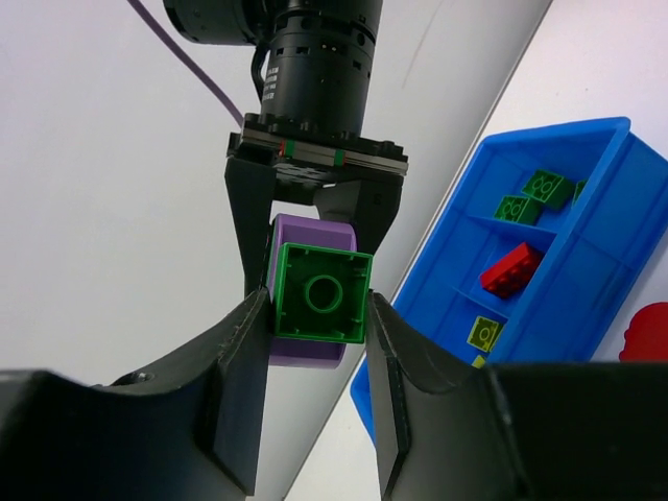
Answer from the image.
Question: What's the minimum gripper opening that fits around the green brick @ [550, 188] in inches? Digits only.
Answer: 1.3

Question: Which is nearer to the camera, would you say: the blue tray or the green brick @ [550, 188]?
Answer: blue tray

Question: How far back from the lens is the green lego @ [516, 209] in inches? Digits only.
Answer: 18.1

